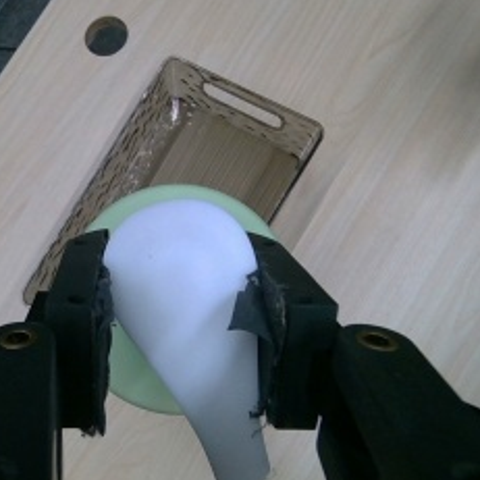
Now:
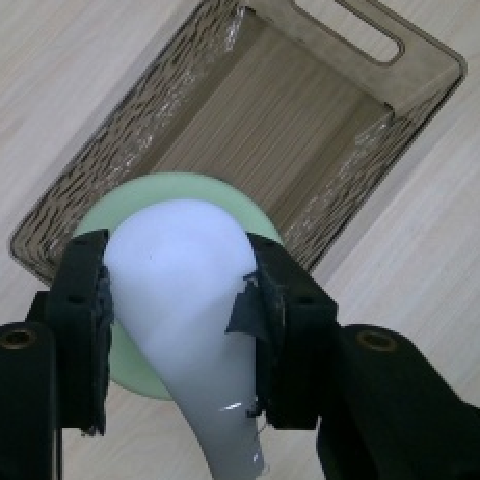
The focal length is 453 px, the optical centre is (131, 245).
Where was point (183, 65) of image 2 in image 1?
[135, 148]
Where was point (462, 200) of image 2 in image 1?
[362, 217]
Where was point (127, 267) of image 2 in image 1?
moved
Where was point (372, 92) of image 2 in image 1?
[280, 146]
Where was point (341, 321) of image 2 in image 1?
hidden
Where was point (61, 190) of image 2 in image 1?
[54, 252]
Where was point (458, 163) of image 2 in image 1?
[354, 189]
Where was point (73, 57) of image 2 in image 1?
[58, 151]
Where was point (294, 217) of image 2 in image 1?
hidden
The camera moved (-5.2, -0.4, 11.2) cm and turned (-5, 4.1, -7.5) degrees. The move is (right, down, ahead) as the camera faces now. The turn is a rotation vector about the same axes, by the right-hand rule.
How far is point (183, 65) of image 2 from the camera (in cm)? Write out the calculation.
In image 1: (135, 148)
Lens distortion: small
Without the rotation = (135, 148) rotated by (5, -4.1, 7.5) degrees = (118, 105)
Shift in x = 118 - 183 = -65 px
Pixels from centre = 118 - 131 = -13 px
Depth = (focal length * move right - pixels from centre * move ahead) / shift = (453 * (-5.2) - (-13) * 11.2) / (-65) = (-2355.6 - (-145.6)) / (-65) = -2210 / (-65) = 34.0 cm
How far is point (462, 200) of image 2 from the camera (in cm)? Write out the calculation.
In image 1: (362, 217)
Lens distortion: small
Without the rotation = (362, 217) rotated by (5, -4.1, 7.5) degrees = (328, 206)
Shift in x = 328 - 462 = -134 px
Pixels from centre = 328 - 131 = 197 px
Depth = (focal length * move right - pixels from centre * move ahead) / shift = (453 * (-5.2) - 197 * 11.2) / (-134) = (-2355.6 - 2206.4) / (-134) = -4562 / (-134) = 34.0 cm
